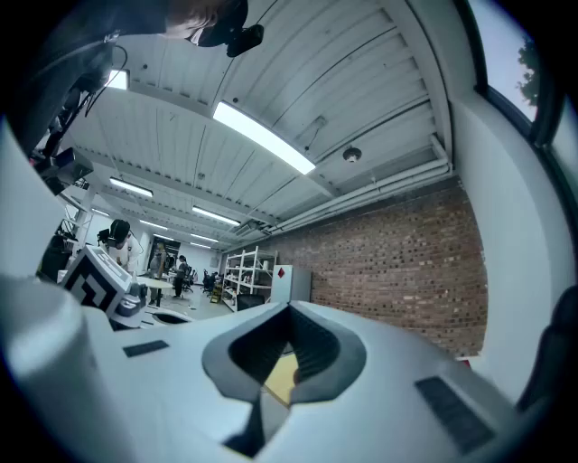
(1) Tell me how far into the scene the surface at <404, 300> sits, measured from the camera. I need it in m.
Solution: Its depth is about 1.294 m.
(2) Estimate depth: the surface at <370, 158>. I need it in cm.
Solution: Close to 156.7 cm.
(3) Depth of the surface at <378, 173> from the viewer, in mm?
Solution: It's roughly 1776 mm from the lens.
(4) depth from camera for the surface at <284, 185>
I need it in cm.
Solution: Somewhere near 231.9 cm.
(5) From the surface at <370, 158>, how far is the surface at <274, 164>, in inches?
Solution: About 53.9 in.
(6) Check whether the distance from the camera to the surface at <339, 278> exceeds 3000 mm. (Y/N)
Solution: N
